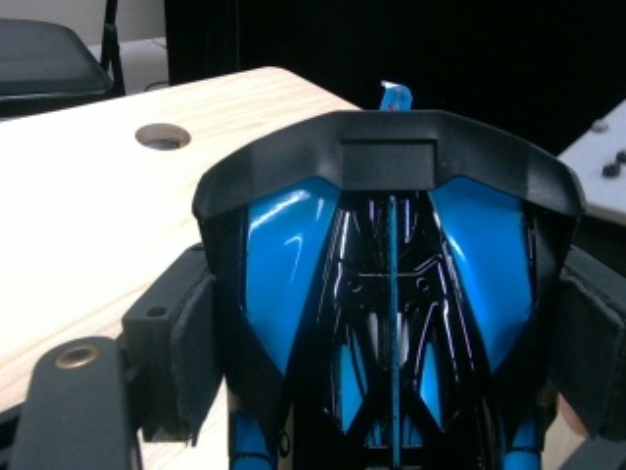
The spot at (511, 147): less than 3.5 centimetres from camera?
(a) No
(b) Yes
(a) No
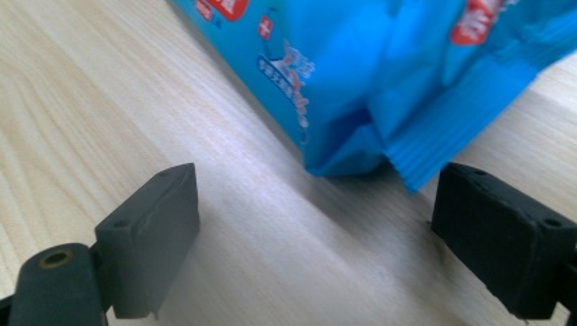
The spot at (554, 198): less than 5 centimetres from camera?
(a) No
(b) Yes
(a) No
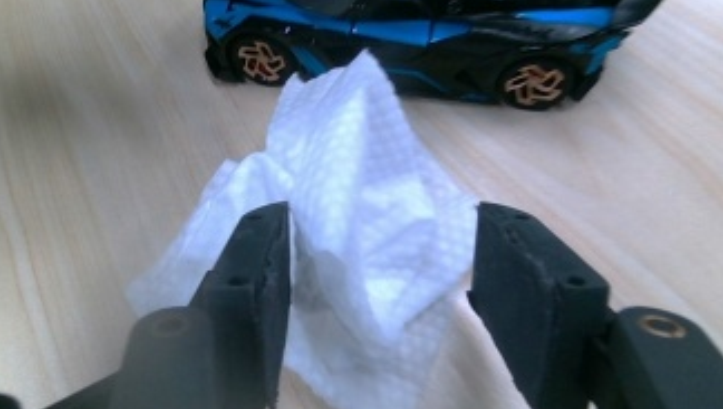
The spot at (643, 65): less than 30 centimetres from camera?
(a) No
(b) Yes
(b) Yes
